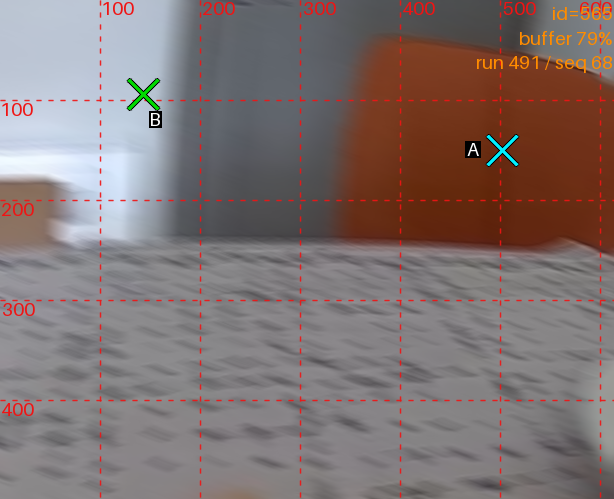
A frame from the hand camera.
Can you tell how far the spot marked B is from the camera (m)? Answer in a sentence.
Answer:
From the lens, the spot marked B is about 1.625 meters away.
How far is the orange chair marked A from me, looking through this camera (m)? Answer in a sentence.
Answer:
The depth at the orange chair marked A is 0.843 meters.
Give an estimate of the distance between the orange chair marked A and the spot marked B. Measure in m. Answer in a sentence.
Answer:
The orange chair marked A and the spot marked B are 1.035 meters apart.
